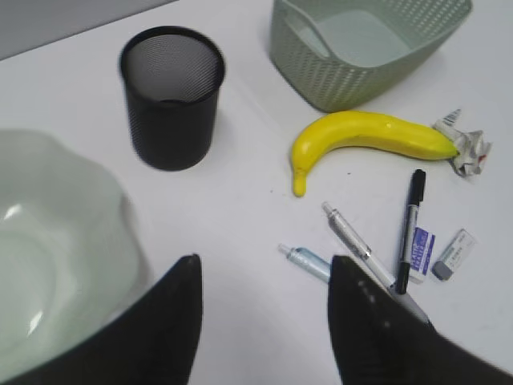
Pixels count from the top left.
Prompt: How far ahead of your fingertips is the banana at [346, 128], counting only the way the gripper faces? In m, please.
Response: About 0.294 m.

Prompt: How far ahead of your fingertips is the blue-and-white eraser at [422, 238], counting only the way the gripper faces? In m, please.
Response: About 0.235 m.

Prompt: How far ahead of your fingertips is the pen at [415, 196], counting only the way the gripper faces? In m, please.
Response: About 0.267 m.

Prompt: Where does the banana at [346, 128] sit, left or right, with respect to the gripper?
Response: Right.

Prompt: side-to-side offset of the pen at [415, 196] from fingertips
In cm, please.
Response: Right by 15.5 cm.

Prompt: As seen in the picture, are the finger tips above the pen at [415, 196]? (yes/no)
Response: No.

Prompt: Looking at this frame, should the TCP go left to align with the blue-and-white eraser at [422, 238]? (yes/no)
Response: No.

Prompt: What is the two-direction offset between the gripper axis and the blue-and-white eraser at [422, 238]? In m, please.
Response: Right by 0.155 m; down by 0.114 m.

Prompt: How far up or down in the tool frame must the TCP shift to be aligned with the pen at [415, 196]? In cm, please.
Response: Down by 8.4 cm.

